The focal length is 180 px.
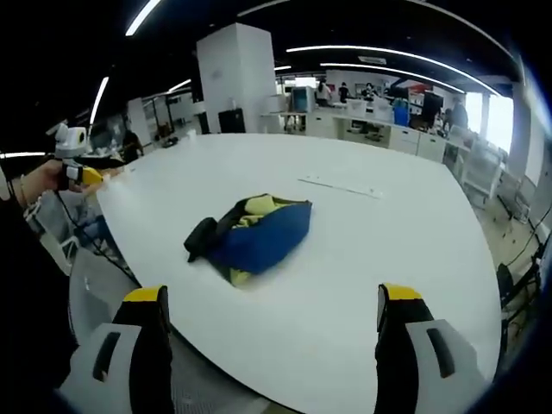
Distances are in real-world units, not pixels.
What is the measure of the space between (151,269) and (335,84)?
726.4 centimetres

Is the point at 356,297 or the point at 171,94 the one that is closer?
the point at 356,297

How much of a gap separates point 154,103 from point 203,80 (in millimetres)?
3483

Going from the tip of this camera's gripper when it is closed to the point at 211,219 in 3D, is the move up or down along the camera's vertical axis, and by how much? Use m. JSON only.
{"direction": "up", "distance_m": 0.027}

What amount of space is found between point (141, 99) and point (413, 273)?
7031 mm

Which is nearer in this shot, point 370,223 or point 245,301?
point 245,301

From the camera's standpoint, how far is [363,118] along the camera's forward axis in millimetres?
1895

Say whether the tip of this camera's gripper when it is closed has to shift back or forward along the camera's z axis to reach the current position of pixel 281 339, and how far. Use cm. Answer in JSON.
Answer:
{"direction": "forward", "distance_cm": 9.8}

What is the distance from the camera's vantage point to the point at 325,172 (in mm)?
663

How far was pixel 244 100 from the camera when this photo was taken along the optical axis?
100.62 inches

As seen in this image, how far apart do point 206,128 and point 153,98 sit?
3560 mm

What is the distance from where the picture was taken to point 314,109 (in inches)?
91.41

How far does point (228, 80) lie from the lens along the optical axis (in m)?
2.47

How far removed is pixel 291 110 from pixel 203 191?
2334 millimetres

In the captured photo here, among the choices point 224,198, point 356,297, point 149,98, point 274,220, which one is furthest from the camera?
point 149,98

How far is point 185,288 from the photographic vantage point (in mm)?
311

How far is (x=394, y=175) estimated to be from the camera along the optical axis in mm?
617

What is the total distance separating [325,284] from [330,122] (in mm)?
2314

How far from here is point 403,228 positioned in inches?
14.96

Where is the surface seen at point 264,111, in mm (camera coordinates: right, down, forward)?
(-146, -1682, 2884)

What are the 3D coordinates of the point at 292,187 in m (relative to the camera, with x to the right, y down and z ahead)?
(0.066, -0.066, 0.595)

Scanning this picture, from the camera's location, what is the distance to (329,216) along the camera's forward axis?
0.46m

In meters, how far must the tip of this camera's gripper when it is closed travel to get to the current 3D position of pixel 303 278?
0.21

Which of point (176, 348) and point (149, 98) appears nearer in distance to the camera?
point (176, 348)

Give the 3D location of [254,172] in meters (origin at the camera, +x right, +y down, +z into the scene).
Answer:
(-0.074, -0.139, 0.717)

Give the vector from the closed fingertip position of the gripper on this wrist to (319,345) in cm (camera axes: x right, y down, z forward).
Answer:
(5.8, 15.0, 8.1)

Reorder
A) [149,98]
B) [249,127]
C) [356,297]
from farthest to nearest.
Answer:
[149,98] > [249,127] > [356,297]
